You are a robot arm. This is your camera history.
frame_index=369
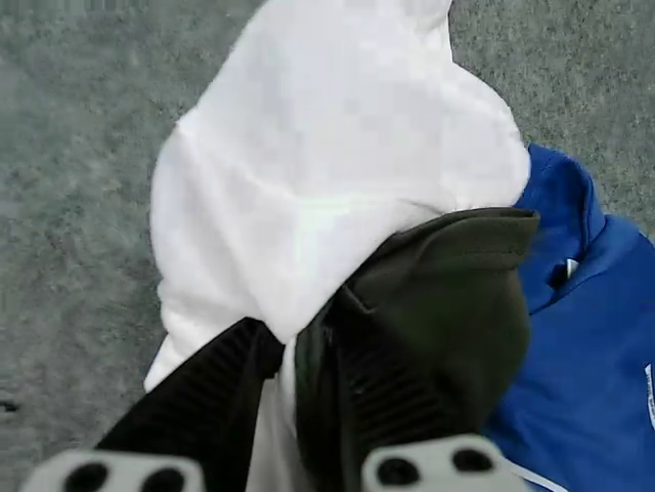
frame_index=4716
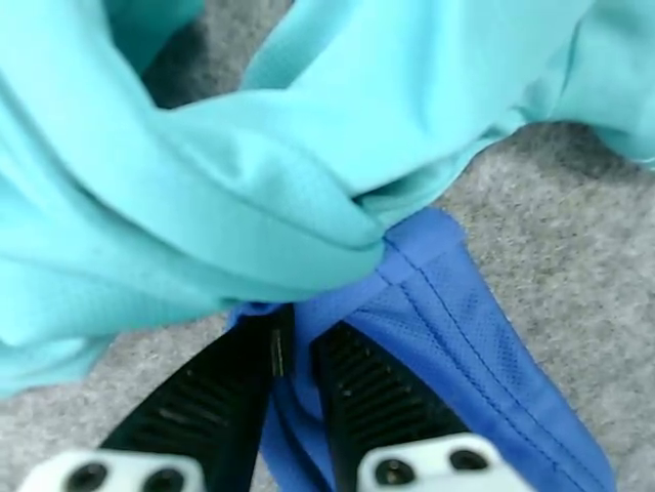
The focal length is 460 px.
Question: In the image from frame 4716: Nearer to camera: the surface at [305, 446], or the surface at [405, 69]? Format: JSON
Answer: {"answer": "surface at [405, 69]"}

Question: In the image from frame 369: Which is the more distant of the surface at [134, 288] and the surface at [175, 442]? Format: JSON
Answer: {"answer": "surface at [134, 288]"}

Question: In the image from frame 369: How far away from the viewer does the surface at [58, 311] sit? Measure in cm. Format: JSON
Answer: {"answer_cm": 20.6}

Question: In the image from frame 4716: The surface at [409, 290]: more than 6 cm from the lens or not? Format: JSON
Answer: {"answer": true}

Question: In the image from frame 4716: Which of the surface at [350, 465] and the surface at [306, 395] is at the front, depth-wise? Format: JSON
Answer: {"answer": "surface at [350, 465]"}

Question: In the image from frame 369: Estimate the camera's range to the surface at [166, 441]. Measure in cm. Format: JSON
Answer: {"answer_cm": 8.1}

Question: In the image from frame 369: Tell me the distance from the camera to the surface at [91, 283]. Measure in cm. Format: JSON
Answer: {"answer_cm": 20.8}

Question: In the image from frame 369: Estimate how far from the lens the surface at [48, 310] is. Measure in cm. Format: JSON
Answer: {"answer_cm": 20.5}

